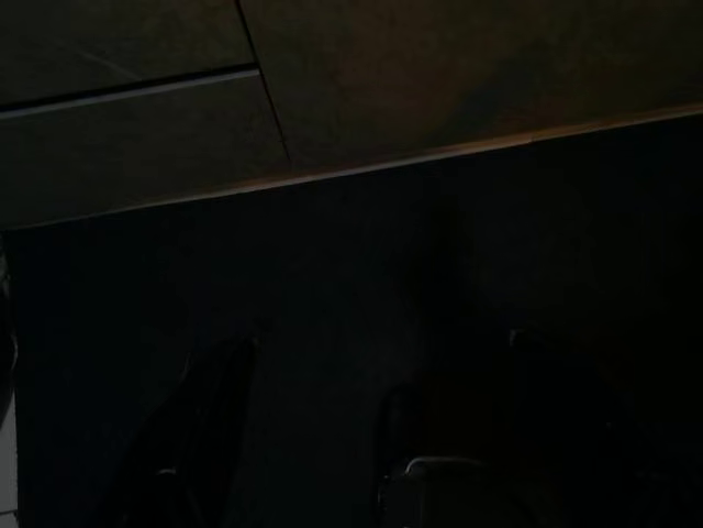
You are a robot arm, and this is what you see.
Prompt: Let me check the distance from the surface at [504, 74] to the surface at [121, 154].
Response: 16.2 inches.

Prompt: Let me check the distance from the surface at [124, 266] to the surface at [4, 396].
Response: 10.5 inches.

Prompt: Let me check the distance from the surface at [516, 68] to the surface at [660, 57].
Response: 6.8 inches.

